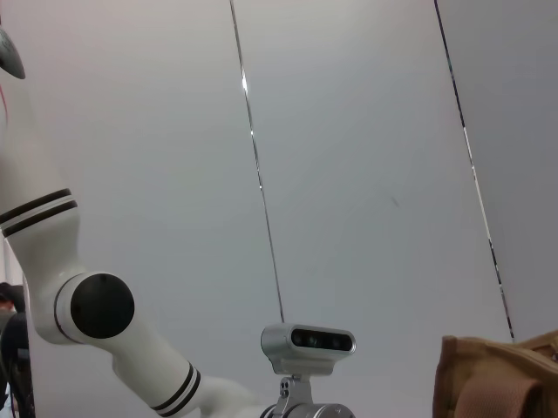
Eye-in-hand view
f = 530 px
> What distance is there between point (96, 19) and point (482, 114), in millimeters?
About 684 mm.
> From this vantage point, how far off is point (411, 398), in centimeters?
Point (411, 398) sits about 87.3 cm away.
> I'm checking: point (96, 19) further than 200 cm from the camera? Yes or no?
No
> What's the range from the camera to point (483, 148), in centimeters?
It's 94.7 cm away.
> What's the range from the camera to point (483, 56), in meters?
Maybe 0.933 m.
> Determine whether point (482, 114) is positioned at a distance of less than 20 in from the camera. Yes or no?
No
